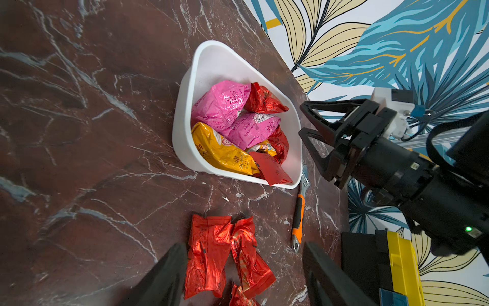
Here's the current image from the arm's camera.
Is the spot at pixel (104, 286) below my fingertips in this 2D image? Yes.
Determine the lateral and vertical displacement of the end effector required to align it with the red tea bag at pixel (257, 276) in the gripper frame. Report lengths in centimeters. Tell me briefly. Correction is 1.9 centimetres to the right and 17.8 centimetres down.
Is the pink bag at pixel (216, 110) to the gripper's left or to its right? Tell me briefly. Left for the pink bag at pixel (216, 110).
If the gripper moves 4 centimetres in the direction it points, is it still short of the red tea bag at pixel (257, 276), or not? Yes.
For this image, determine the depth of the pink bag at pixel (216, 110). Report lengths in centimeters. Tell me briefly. I'd estimate 21.2 centimetres.
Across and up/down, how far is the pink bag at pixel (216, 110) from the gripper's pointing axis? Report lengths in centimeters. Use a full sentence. It's 3.4 centimetres to the left and 3.6 centimetres up in the gripper's frame.
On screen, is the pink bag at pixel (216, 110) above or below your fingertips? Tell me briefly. The pink bag at pixel (216, 110) appears above the fingertips in the photo.
